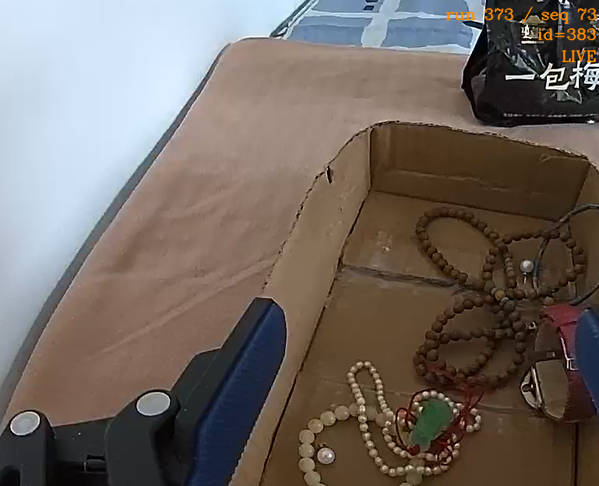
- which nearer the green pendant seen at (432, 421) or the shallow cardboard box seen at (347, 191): the green pendant
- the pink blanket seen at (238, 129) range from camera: 45 cm
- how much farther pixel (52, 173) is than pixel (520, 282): 5 cm
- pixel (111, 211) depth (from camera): 41 cm
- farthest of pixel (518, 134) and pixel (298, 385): pixel (518, 134)
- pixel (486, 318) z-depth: 27 cm
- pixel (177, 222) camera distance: 37 cm
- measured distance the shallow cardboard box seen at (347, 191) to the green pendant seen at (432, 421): 16 cm
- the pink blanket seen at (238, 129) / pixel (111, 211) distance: 14 cm
